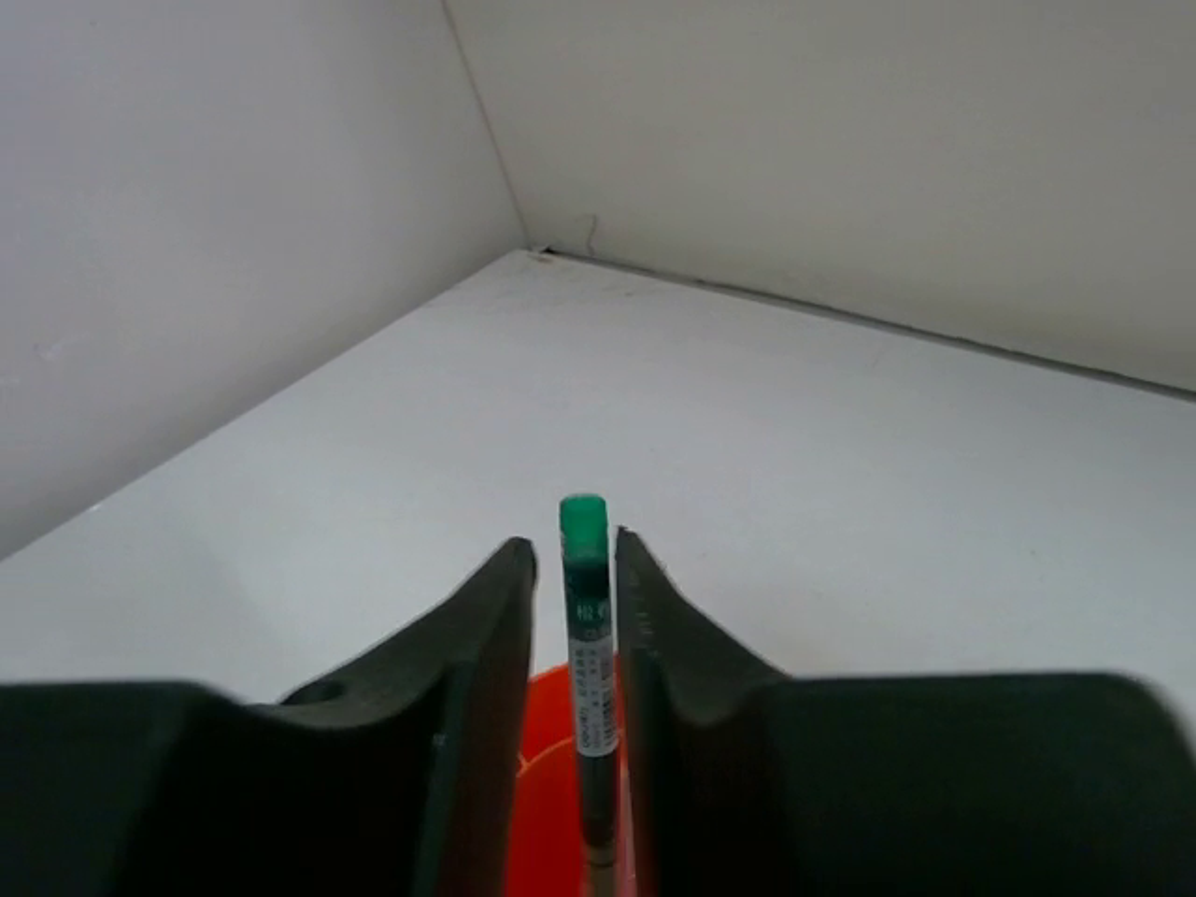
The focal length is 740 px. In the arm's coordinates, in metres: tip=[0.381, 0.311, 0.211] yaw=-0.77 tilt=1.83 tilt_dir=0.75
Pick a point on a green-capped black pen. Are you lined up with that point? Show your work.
Green-capped black pen: at (587, 619)
Where the gripper would land if lowered straight down: below the picture
Error right in the picture: about 0.005 m
Error up in the picture: about -0.031 m, ignoring height (the point only appears above the landing spot because of the viewpoint)
Picture right, in the arm's axes = (cos(yaw), sin(yaw)) = (cos(-0.77), sin(-0.77)) = (0.718, -0.696)
Picture up, in the arm's axes = (-sin(yaw), cos(yaw)) = (0.696, 0.718)
Move = error right * picture right + error up * picture up = 0.005 * (0.718, -0.696) + (-0.031) * (0.696, 0.718) = (-0.018, -0.026) m
Goal = tip + move = (0.381, 0.311) + (-0.018, -0.026) = (0.363, 0.285) m
Distance to move = sqrt((-0.018)^2 + (-0.026)^2) = 0.032 m
Lined up (within 0.02 m)? 0.032 >= 0.02, so no
